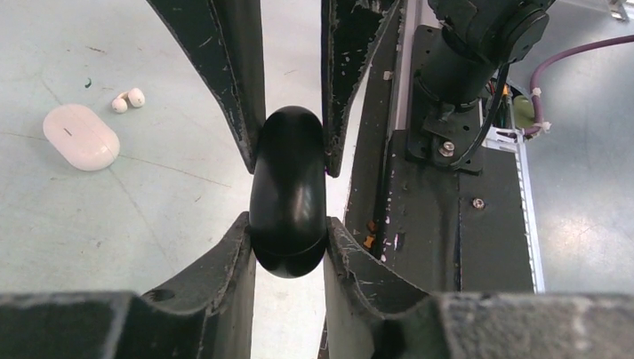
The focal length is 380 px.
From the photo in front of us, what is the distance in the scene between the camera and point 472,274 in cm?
29.4

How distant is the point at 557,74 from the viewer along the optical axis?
45.6 cm

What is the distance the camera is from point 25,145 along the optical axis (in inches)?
11.55

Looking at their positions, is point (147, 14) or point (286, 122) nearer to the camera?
point (286, 122)

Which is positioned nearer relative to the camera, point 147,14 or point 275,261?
point 275,261

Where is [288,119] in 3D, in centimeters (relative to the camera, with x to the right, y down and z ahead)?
(-1.0, -2.1, 13.5)

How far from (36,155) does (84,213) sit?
0.231 ft

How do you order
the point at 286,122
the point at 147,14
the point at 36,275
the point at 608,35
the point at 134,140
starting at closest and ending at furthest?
the point at 286,122, the point at 36,275, the point at 134,140, the point at 147,14, the point at 608,35

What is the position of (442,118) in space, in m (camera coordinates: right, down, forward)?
(0.117, -0.057, 0.363)

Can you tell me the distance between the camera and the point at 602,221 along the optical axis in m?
0.35

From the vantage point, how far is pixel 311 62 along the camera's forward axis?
0.40 m

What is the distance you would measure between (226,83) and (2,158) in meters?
0.28

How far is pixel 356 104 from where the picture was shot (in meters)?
0.38

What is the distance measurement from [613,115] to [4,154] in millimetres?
591

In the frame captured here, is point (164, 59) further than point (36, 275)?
Yes

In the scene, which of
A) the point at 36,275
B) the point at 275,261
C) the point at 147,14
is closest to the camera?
the point at 275,261

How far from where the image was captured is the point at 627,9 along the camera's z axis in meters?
0.57

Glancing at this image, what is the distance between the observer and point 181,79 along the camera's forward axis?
359mm

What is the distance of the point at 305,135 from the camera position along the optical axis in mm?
132

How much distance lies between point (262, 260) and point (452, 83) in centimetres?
29.7

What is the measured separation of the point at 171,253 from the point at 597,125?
443 millimetres

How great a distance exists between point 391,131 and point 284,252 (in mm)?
281

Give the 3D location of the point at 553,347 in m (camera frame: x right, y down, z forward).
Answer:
(0.020, 0.014, 0.033)
